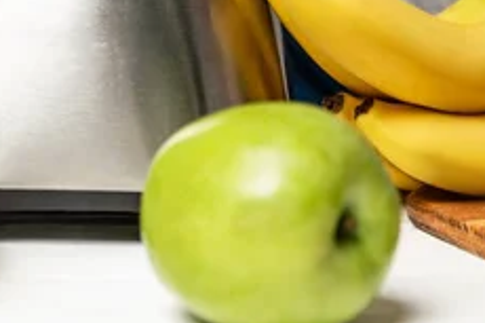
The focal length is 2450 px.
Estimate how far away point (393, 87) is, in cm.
102.1
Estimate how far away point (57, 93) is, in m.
0.964
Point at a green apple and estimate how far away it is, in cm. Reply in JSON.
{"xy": [270, 220], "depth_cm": 83.4}
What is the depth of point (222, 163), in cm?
85.4
